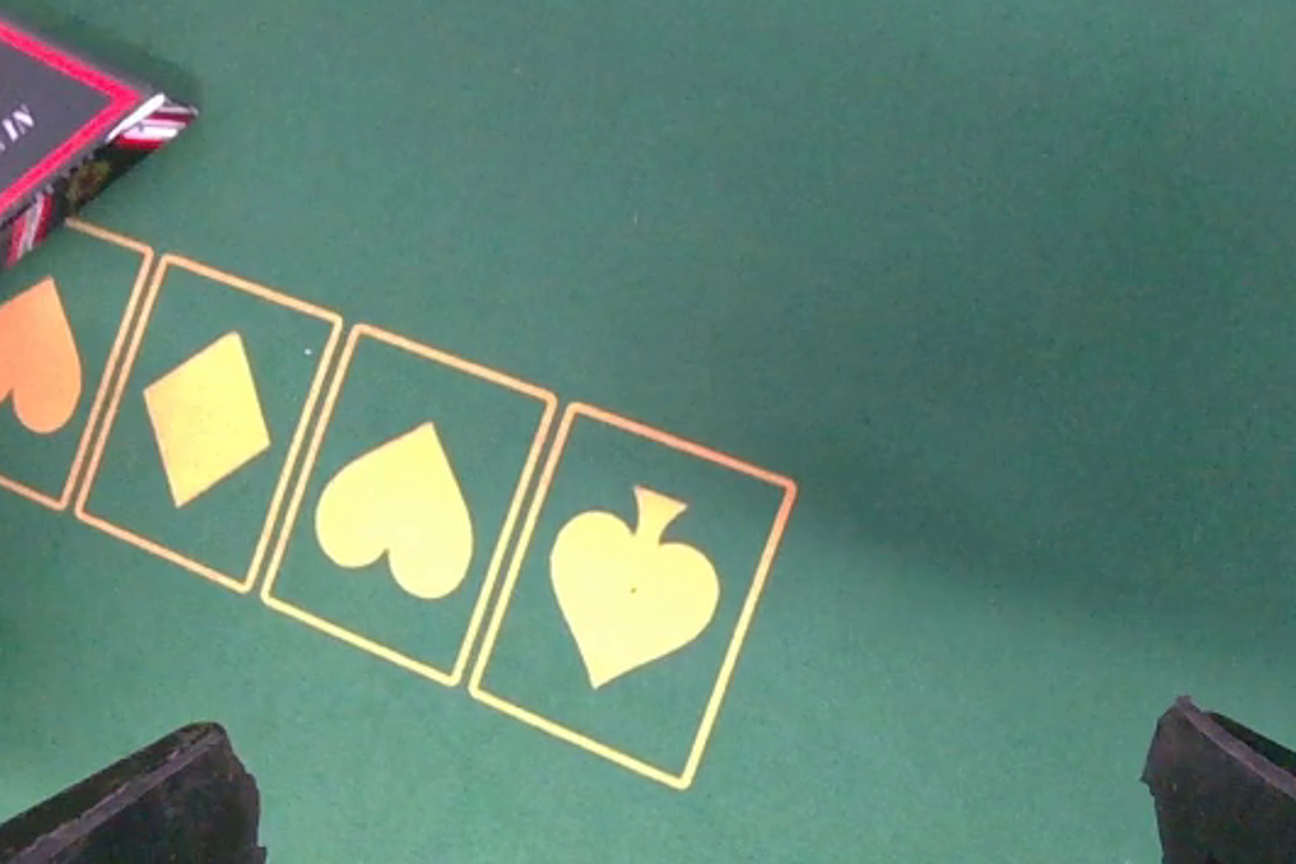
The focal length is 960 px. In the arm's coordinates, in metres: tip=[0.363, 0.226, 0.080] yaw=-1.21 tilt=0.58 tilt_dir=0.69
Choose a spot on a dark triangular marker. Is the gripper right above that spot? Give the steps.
Dark triangular marker: pixel (30, 125)
Where the gripper would land: (785, 673)
Offset right in the image ≈ -0.143 m
Offset up in the image ≈ 0.102 m
Image right, in the arm's axes = (cos(yaw), sin(yaw)) = (cos(-1.21), sin(-1.21)) = (0.353, -0.936)
Image up, in the arm's axes = (-sin(yaw), cos(yaw)) = (0.936, 0.353)
Move = offset right × image right + offset up × image up = -0.143 × (0.353, -0.936) + 0.102 × (0.936, 0.353) = (0.045, 0.170) m
Target = tip + move = (0.363, 0.226) + (0.045, 0.170) = (0.408, 0.396) m
Distance to move = √(0.045² + 0.170²) = 0.176 m
Lined up (within 0.02 m)? 0.176 ≥ 0.02, so no
